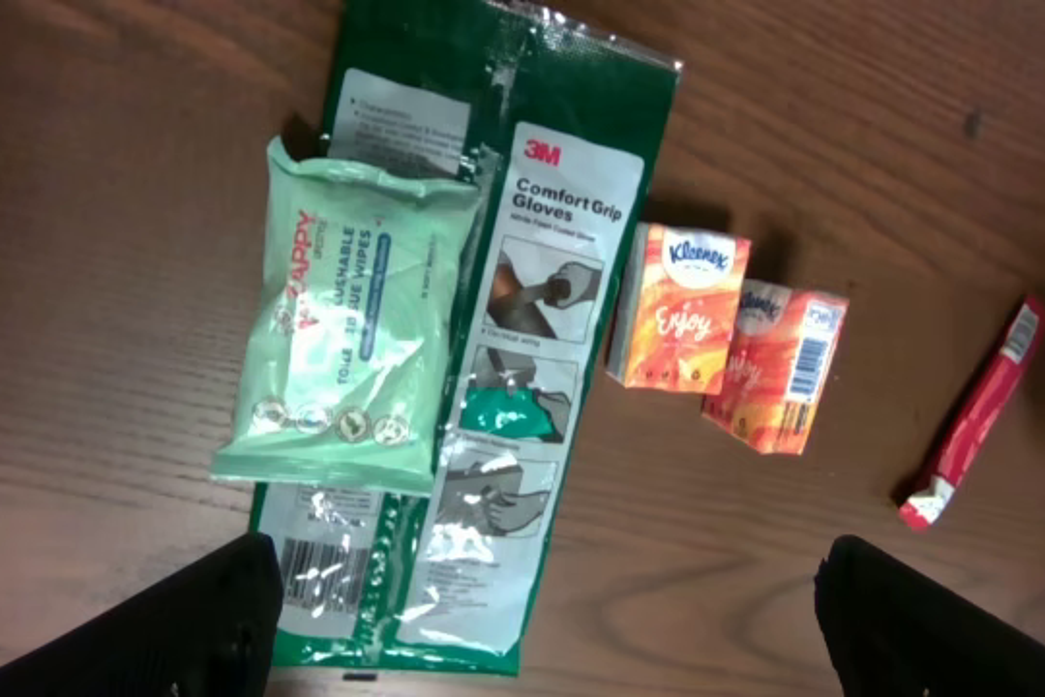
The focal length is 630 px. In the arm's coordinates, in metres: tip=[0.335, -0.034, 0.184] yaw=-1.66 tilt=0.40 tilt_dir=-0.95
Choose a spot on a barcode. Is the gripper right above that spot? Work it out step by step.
Barcode: pixel (322, 568)
Spot straight below the gripper: (418, 356)
Gap right in the picture: about -0.043 m
Gap up in the picture: about -0.097 m
Picture right, in the arm's axes = (cos(yaw), sin(yaw)) = (cos(-1.66), sin(-1.66)) = (-0.089, -0.996)
Picture up, in the arm's axes = (-sin(yaw), cos(yaw)) = (0.996, -0.089)
Move = gap right * picture right + gap up * picture up = -0.043 * (-0.089, -0.996) + (-0.097) * (0.996, -0.089) = (-0.093, 0.051) m
Target = tip + move = (0.335, -0.034) + (-0.093, 0.051) = (0.242, 0.017) m
Length of the move = sqrt((-0.093)^2 + 0.051^2) = 0.106 m
Lined up (within 0.02 m)? 0.106 >= 0.02, so no
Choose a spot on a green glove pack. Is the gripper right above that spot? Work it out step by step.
Green glove pack: pixel (504, 99)
Spot straight below the gripper: (418, 356)
Gap right in the picture: about 0.039 m
Gap up in the picture: about 0.101 m
Picture right, in the arm's axes = (cos(yaw), sin(yaw)) = (cos(-1.66), sin(-1.66)) = (-0.089, -0.996)
Picture up, in the arm's axes = (-sin(yaw), cos(yaw)) = (0.996, -0.089)
Move = gap right * picture right + gap up * picture up = 0.039 * (-0.089, -0.996) + 0.101 * (0.996, -0.089) = (0.097, -0.048) m
Target = tip + move = (0.335, -0.034) + (0.097, -0.048) = (0.432, -0.082) m
Length of the move = sqrt(0.097^2 + (-0.048)^2) = 0.108 m
Lined up (within 0.02 m)? 0.108 >= 0.02, so no
